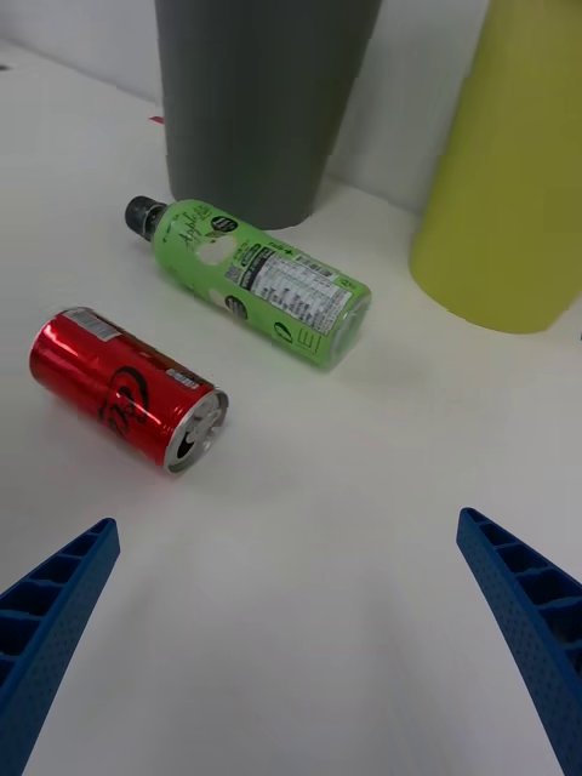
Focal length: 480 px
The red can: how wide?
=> 4.7 cm
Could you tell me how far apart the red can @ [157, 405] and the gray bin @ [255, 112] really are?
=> 27.8 cm
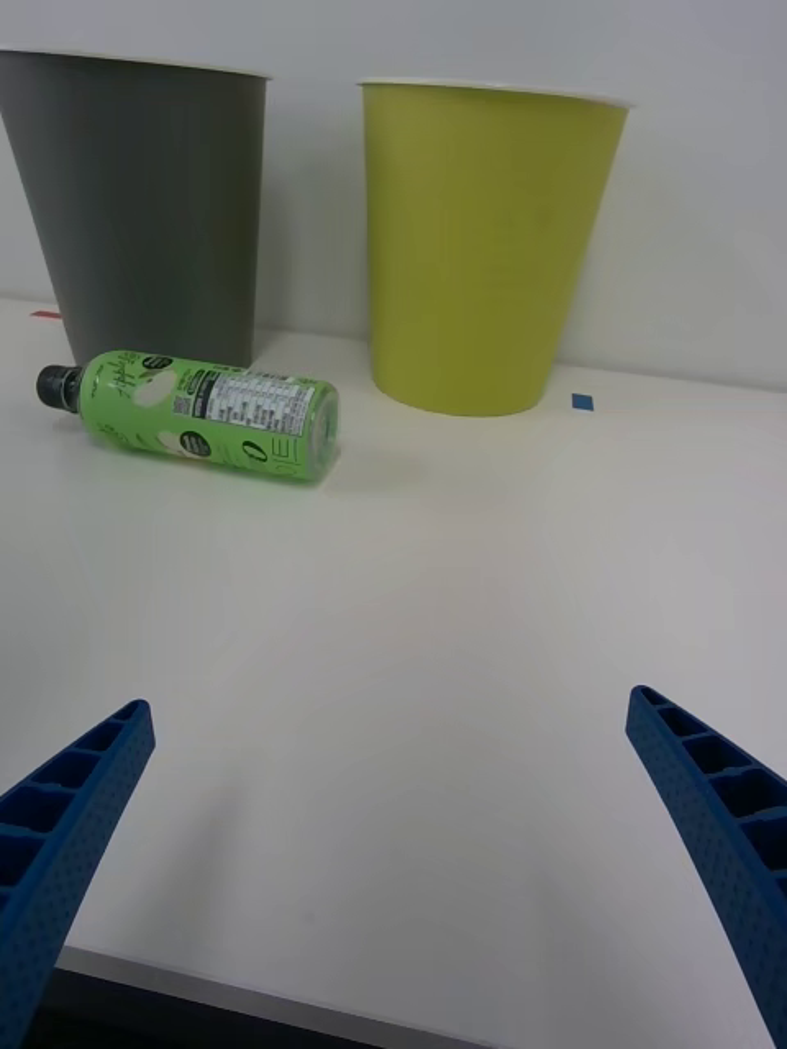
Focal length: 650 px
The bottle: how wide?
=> 6.1 cm
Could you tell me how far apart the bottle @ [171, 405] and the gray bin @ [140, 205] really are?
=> 16.4 cm
